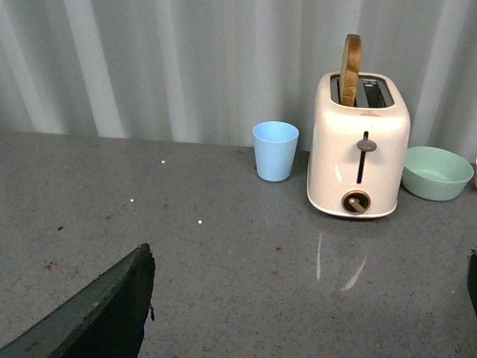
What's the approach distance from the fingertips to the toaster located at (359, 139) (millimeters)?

371mm

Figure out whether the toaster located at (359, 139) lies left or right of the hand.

Right

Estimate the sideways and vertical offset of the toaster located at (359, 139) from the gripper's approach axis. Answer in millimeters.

99mm to the right, 132mm down

